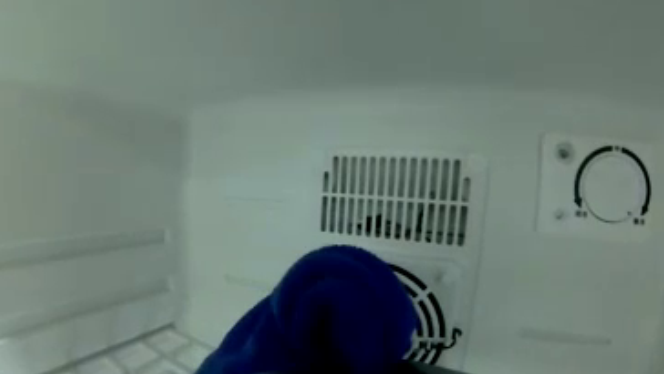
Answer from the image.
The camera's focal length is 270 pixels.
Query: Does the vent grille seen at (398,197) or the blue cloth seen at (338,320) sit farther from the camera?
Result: the vent grille
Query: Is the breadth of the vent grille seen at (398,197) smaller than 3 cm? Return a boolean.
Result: false
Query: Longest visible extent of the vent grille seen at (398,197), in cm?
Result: 8.5 cm
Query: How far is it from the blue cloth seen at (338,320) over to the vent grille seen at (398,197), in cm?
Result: 8.0 cm
